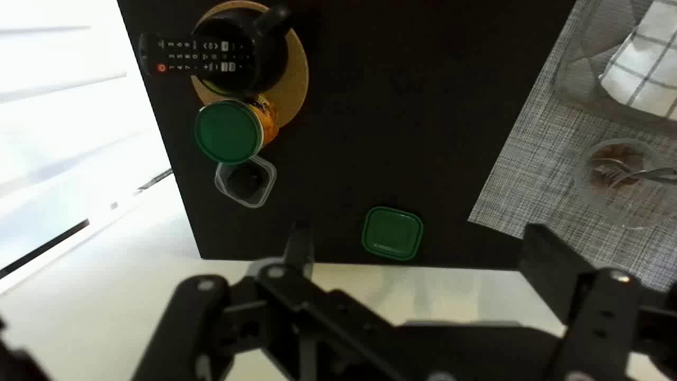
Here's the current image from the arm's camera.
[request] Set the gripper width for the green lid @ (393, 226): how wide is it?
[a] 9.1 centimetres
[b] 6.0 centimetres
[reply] [a] 9.1 centimetres
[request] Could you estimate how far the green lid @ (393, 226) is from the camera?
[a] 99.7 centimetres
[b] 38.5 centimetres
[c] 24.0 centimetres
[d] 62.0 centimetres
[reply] [d] 62.0 centimetres
